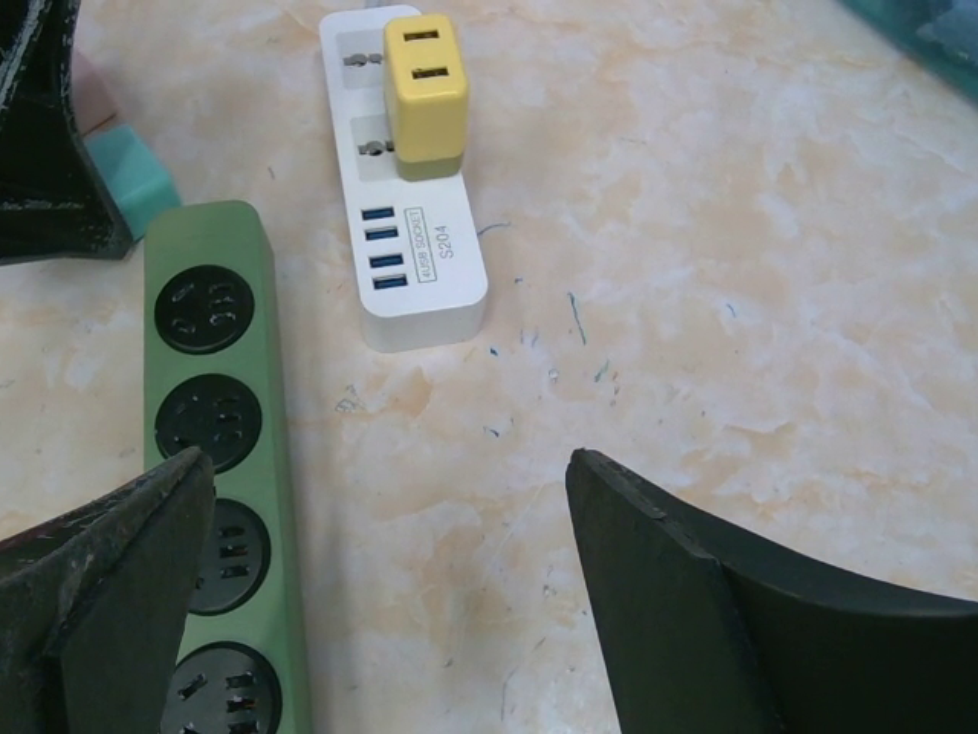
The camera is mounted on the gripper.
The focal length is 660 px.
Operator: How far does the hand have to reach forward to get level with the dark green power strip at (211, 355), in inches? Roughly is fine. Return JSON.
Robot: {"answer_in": 3}
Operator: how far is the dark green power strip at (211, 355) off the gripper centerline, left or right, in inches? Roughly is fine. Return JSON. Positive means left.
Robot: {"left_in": 3}
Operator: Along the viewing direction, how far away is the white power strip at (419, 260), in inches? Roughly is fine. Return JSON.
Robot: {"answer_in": 10}
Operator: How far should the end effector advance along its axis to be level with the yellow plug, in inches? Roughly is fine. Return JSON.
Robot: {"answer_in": 6}
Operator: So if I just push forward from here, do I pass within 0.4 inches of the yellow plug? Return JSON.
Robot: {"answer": false}
